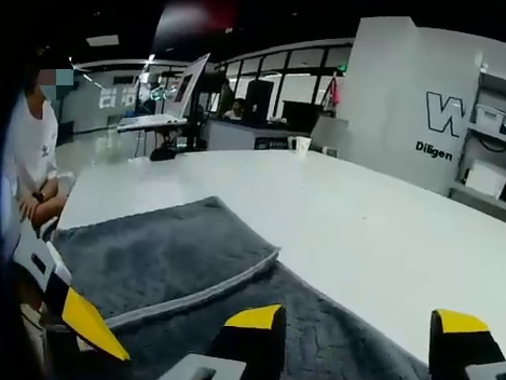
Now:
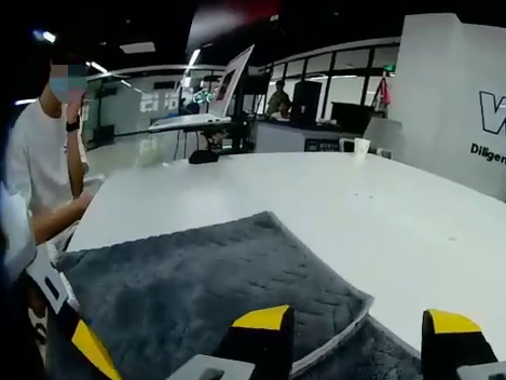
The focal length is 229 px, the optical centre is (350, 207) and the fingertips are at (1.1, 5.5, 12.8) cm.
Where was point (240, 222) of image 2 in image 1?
[193, 204]
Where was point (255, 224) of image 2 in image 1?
[204, 205]
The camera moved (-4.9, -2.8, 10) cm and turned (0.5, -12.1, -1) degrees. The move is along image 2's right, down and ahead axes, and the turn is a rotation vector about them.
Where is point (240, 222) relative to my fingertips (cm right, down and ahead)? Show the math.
Match in image 1: (193, 204)
Lens distortion: too large to triangulate
Depth ≈ 29.8 cm
Right of the camera ≈ -15.7 cm
Down from the camera ≈ 2.1 cm
Offset = (right, down, depth) − fingertips = (-15.7, 2.1, 29.8) − (1.1, 5.5, 12.8) = (-16.8, -3.4, 17.0) cm
Between the fingers? no
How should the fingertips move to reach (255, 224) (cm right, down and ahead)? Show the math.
Match in image 1: (204, 205)
Lens distortion: too large to triangulate
Depth ≈ 29.7 cm
Right of the camera ≈ -13.2 cm
Down from the camera ≈ 2.2 cm
Offset = (right, down, depth) − fingertips = (-13.2, 2.2, 29.7) − (1.1, 5.5, 12.8) = (-14.3, -3.3, 16.9) cm
Between the fingers? no
